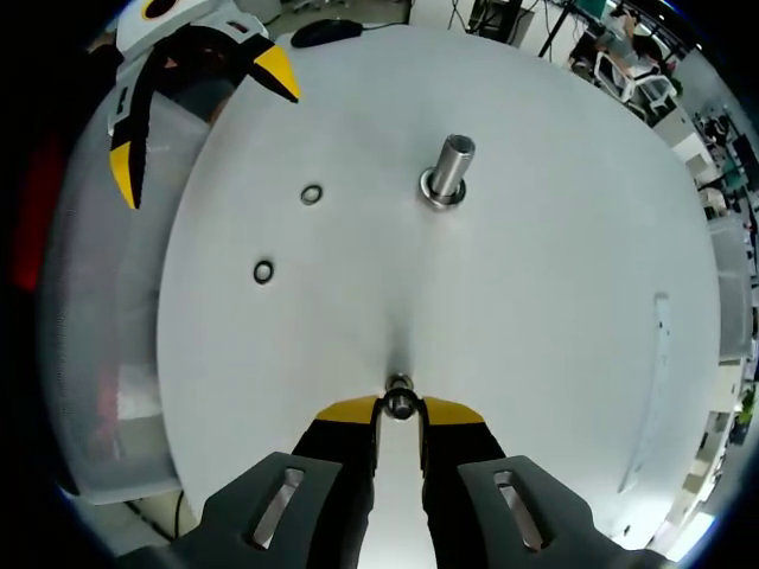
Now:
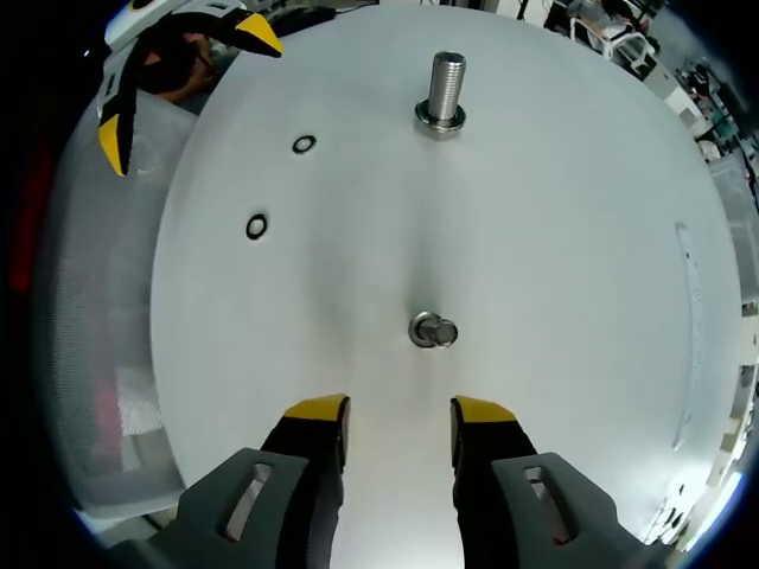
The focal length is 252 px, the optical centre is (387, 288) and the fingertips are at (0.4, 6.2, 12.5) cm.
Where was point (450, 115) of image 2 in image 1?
[451, 192]
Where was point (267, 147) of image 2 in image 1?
[275, 188]
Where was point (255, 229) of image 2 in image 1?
[261, 274]
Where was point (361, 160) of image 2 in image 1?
[363, 225]
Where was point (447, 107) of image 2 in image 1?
[449, 186]
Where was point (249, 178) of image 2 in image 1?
[257, 218]
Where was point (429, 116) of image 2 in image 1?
[431, 191]
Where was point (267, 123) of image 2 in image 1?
[276, 165]
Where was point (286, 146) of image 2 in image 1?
[294, 193]
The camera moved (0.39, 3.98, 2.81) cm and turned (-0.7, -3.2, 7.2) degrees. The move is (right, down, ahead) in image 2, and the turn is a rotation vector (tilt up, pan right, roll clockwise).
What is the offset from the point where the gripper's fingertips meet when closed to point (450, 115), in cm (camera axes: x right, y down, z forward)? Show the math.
Match in image 1: (451, 192)
Lens distortion: too large to triangulate
Estimated depth ≈ 13.9 cm
Right of the camera ≈ 4.3 cm
Down from the camera ≈ -11.8 cm
From the fingertips = (right, down, depth) - fingertips = (4.3, -11.8, 13.9) - (0.4, 6.2, 12.5) = (3.9, -18.0, 1.4) cm
Between the fingers? no
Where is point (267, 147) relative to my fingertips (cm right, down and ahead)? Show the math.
Match in image 1: (275, 188)
Lens distortion: too large to triangulate
Estimated depth ≈ 16.6 cm
Right of the camera ≈ -9.8 cm
Down from the camera ≈ -11.5 cm
From the fingertips = (right, down, depth) - fingertips = (-9.8, -11.5, 16.6) - (0.4, 6.2, 12.5) = (-10.2, -17.7, 4.1) cm
Between the fingers? no
